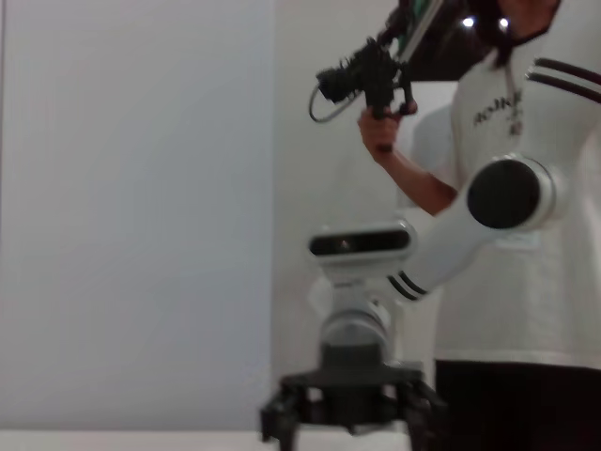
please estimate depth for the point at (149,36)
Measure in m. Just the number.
0.857

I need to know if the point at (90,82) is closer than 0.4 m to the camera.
no

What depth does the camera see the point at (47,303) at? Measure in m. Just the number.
0.816

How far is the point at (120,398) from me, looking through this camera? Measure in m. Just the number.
0.809

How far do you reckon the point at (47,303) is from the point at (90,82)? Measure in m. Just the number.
0.324

